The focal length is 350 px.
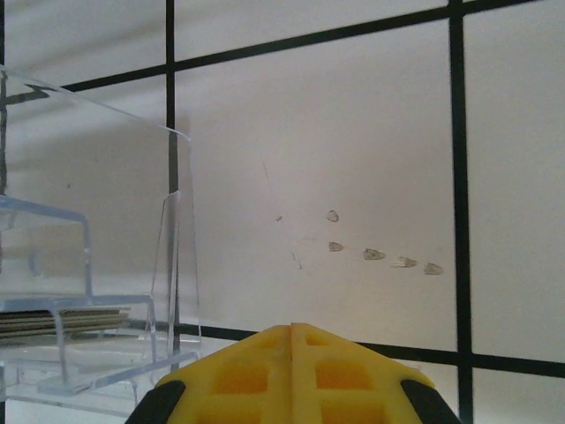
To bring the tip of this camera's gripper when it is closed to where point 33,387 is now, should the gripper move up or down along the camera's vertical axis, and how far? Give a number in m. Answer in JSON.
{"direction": "down", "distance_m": 0.043}

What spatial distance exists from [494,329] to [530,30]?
0.081 metres

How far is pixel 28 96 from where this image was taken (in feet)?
0.527

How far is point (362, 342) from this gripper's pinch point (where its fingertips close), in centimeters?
2.7

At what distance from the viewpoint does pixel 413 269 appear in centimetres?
10.2

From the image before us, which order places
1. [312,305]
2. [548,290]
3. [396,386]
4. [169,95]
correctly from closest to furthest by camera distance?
[396,386] < [548,290] < [312,305] < [169,95]

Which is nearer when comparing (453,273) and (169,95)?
(453,273)

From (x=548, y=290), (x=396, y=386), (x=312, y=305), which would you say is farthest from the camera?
(x=312, y=305)

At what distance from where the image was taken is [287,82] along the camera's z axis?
116 mm

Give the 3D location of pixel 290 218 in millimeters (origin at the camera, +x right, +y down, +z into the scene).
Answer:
(3, 1, 116)

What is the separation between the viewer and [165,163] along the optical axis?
13.3 cm

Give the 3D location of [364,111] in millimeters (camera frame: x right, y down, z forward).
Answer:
(25, -32, 107)

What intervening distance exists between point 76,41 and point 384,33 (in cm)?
13.1

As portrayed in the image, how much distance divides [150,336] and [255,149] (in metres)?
0.082

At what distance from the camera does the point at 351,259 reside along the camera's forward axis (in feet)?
0.355

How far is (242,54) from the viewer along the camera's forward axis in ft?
0.402

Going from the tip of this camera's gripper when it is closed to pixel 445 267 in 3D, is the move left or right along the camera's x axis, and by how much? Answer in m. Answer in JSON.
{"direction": "right", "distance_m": 0.045}

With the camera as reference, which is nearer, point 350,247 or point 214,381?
point 214,381

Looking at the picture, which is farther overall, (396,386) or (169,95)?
(169,95)

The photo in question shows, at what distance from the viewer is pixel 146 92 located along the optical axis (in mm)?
137

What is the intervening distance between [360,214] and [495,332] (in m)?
0.049

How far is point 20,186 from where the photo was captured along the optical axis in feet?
0.531

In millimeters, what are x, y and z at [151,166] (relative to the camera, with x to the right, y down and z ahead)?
(-51, -19, 136)

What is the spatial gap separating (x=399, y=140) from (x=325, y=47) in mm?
39

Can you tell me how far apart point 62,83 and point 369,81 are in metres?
0.134

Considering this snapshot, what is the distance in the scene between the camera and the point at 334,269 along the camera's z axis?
0.110 metres

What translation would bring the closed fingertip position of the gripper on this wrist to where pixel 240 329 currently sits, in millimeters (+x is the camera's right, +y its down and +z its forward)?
(-17, 5, 28)
